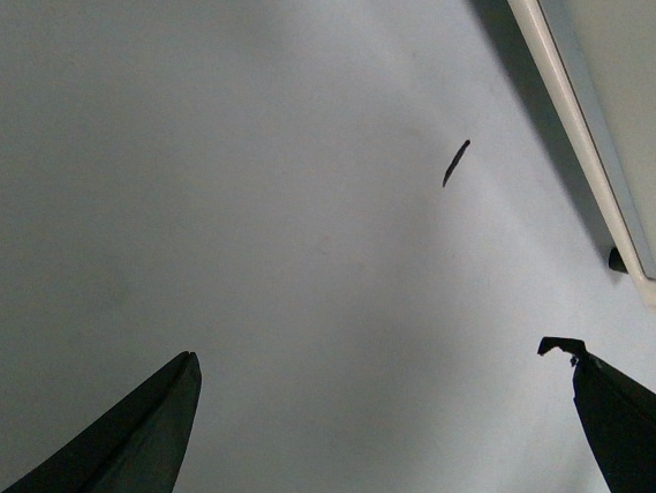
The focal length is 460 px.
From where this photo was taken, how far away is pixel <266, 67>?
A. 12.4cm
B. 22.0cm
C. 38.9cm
A
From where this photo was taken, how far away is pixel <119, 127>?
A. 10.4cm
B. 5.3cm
A
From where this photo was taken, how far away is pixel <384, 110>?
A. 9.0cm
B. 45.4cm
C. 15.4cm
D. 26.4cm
C
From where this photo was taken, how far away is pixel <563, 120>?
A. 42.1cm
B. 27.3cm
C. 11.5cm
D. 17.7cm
D
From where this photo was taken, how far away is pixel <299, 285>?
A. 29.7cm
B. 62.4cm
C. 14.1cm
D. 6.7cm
C
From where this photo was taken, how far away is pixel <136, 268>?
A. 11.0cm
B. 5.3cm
A
